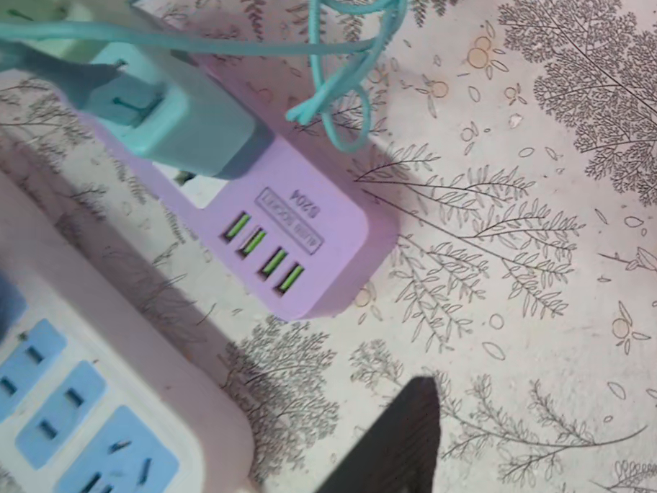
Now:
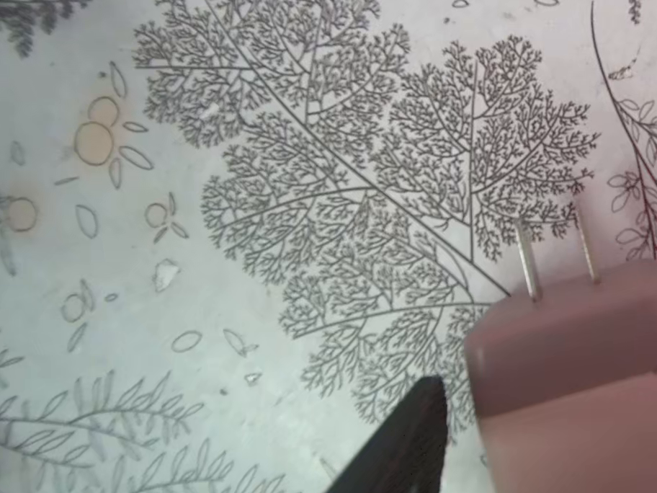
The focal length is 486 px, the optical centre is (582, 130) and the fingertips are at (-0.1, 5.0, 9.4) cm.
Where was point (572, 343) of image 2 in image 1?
out of view
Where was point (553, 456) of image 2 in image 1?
out of view
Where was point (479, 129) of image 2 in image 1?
out of view
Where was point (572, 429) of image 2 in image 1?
out of view
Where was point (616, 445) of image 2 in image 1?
out of view
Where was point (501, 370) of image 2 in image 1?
out of view
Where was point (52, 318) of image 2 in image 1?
[455, 139]
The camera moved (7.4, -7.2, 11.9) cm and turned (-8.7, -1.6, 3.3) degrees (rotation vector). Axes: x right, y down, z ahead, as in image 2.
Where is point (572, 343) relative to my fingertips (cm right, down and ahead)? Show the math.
Same point in image 1: out of view, so can't triangulate
Depth ≈ 8.6 cm
Right of the camera ≈ -0.2 cm
Down from the camera ≈ 3.5 cm
Offset = (right, down, depth) − fingertips = (-0.2, 3.5, 8.6) − (-0.1, 5.0, 9.4) = (-0.1, -1.5, -0.8) cm
Is that point where the fingertips would close? maybe
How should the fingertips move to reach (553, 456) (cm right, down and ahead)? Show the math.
Same point in image 1: out of view, so can't triangulate
Depth ≈ 8.3 cm
Right of the camera ≈ -0.5 cm
Down from the camera ≈ 5.2 cm
Offset = (right, down, depth) − fingertips = (-0.5, 5.2, 8.3) − (-0.1, 5.0, 9.4) = (-0.4, 0.2, -1.1) cm
Is that point where the fingertips would close? yes
